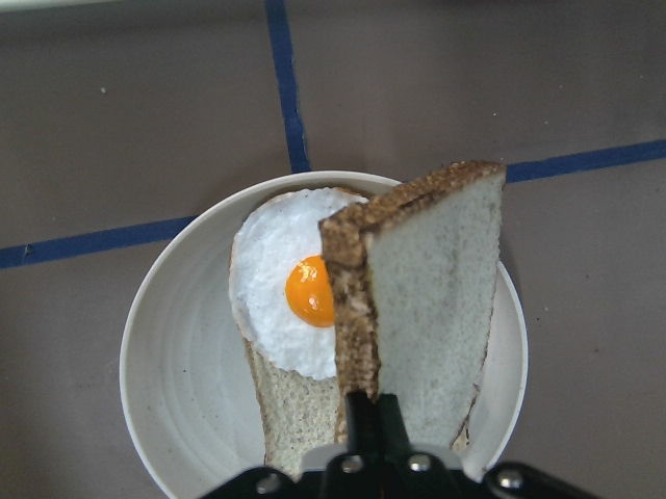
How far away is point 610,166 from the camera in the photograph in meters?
0.260

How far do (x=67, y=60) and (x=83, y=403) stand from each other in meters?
0.172

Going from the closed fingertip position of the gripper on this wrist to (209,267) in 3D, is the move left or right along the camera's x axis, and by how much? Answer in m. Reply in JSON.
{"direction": "left", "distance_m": 0.073}

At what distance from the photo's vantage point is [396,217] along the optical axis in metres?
0.141

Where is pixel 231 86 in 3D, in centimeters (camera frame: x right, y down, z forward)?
(-5.0, -7.9, 23.4)

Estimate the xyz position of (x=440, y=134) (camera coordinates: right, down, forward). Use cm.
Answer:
(5.4, -5.9, 24.8)

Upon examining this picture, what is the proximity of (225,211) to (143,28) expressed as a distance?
96 millimetres

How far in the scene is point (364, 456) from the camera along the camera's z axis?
0.117 meters

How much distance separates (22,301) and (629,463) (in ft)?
1.165

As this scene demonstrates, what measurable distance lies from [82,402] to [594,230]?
29.0 cm

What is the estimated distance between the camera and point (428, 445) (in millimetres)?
153

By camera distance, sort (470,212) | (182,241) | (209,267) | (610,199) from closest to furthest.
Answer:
1. (470,212)
2. (182,241)
3. (209,267)
4. (610,199)

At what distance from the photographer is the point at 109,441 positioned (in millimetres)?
258

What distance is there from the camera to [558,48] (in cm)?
24.7

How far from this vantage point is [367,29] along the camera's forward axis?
23.6 centimetres

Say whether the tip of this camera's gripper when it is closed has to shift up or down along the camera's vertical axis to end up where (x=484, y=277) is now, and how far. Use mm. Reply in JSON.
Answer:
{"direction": "up", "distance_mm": 47}

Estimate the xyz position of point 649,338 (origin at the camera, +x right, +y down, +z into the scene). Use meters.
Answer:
(0.183, 0.052, 0.280)

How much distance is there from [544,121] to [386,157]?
8.6 cm

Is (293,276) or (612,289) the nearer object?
(293,276)

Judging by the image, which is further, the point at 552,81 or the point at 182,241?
the point at 552,81

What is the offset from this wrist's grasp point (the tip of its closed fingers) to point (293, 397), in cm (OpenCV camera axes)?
(-3.2, 1.6, 8.1)

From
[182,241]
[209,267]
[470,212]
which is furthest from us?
[209,267]

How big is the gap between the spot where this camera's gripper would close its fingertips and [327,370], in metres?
0.074

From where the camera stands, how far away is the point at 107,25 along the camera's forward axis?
224 mm

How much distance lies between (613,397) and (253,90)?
0.267m

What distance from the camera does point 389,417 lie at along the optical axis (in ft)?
0.459

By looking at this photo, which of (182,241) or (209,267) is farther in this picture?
(209,267)
